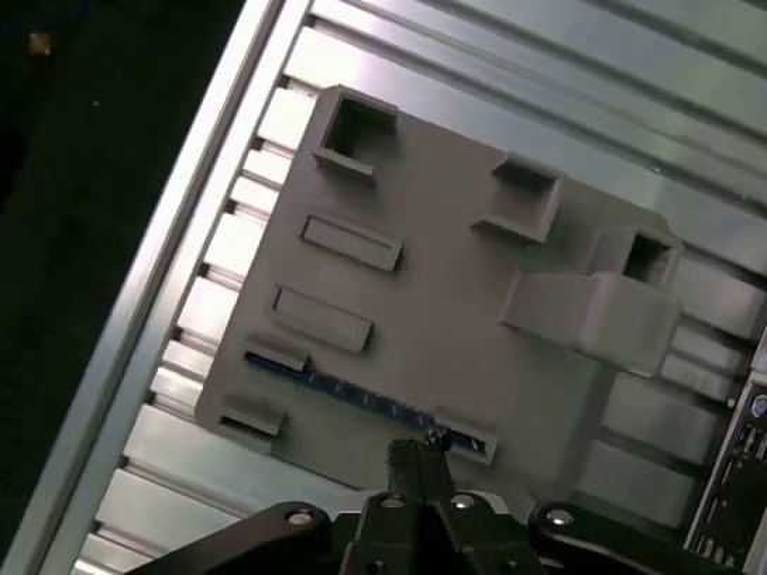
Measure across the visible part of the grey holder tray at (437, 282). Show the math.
Actual size: about 21.2 cm
Opposite edges: (258, 252), (604, 387)
Size in the image = sqrt((604 - 258)^2 + (387 - 252)^2) = 371 px
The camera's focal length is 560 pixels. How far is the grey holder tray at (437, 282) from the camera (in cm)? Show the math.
Depth = focal length * actual size / size in the image = 560 * 21.2 / 371 = 32.0 cm
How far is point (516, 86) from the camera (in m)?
0.33
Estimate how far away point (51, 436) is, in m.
1.09
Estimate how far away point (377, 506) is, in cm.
10.8
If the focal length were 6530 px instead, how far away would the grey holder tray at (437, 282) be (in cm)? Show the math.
Depth = focal length * actual size / size in the image = 6530 * 21.2 / 371 = 373.1 cm
